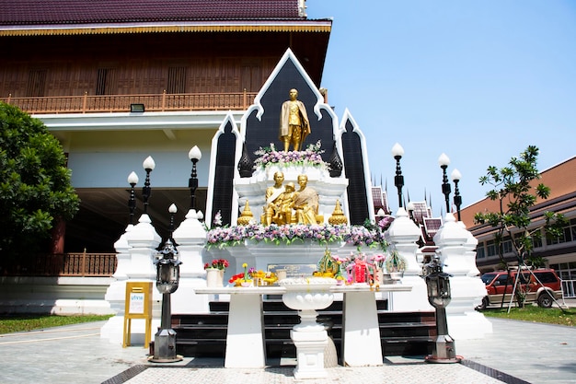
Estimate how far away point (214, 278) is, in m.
7.305
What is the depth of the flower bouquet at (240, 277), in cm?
555.1
